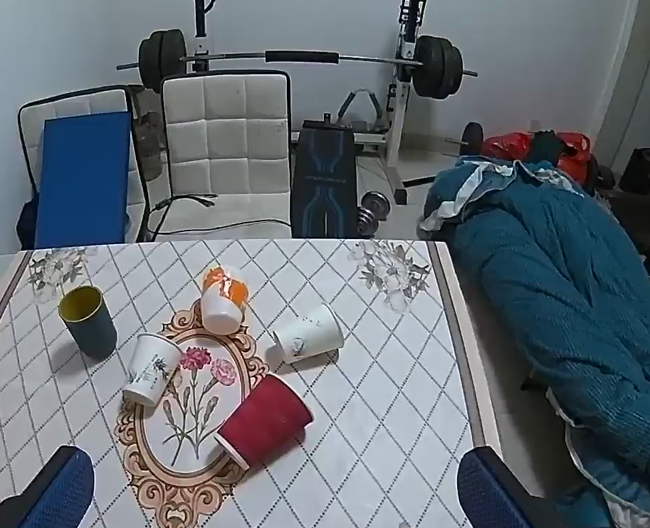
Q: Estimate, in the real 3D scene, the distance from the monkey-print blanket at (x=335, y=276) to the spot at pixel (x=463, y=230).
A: I'd need a view that shows the monkey-print blanket, and this one doesn't.
Q: 10 ft — is the spot at pixel (x=491, y=127) closer than that to the camera? Return a boolean.
A: true
